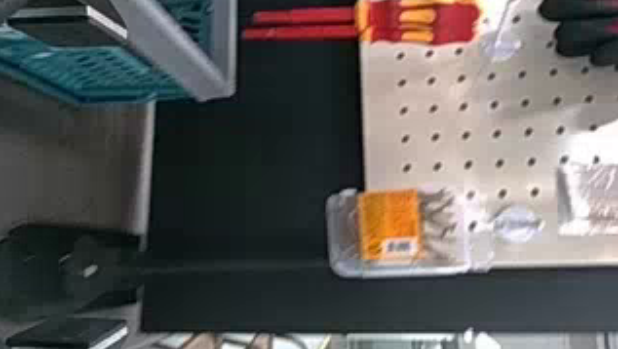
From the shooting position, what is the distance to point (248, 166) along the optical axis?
495 mm

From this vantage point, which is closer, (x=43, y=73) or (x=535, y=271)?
(x=43, y=73)

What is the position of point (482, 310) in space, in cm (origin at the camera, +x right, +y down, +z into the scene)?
(17.6, 13.9, 42.1)

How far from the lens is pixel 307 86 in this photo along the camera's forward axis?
19.55 inches

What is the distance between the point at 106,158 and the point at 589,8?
0.464m

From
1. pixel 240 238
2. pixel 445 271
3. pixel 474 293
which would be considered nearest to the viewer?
pixel 445 271

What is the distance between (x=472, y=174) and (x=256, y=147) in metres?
0.240

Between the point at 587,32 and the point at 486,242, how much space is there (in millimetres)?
183

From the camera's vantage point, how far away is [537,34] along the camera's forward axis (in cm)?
41.1

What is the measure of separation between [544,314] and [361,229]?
242 mm

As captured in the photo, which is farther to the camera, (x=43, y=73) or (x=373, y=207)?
(x=43, y=73)

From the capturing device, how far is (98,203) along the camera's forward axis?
0.431 m

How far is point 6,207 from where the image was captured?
1.068 ft

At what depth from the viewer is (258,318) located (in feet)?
1.521

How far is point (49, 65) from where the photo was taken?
33.1 cm

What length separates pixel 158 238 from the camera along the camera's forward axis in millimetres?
503

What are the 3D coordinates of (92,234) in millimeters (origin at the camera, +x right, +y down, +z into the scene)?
(-208, 58, 411)

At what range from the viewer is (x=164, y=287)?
491 millimetres

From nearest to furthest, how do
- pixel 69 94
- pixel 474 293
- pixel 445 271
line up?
1. pixel 445 271
2. pixel 69 94
3. pixel 474 293

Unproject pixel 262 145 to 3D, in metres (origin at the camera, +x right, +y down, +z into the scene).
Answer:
(-0.054, -0.034, 0.496)

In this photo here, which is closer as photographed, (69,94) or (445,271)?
(445,271)

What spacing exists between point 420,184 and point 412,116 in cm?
6.9
